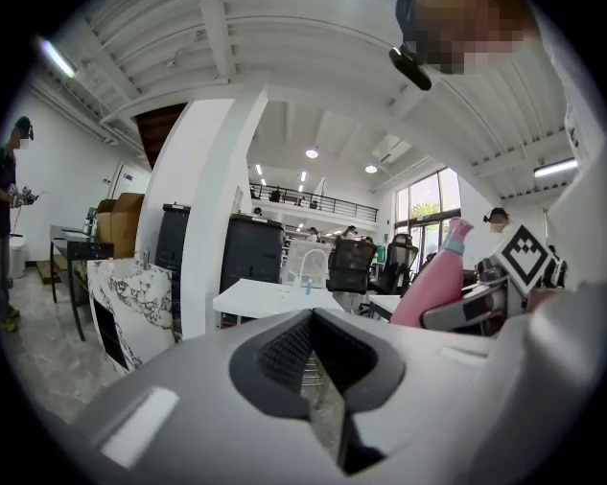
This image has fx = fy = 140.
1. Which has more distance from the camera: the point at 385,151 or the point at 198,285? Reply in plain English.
The point at 385,151 is further.
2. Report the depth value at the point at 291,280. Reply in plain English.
It's roughly 4.9 feet from the lens.
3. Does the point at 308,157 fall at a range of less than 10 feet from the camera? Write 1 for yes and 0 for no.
0
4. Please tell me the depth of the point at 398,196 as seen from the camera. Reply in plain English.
I'd estimate 19.8 feet.
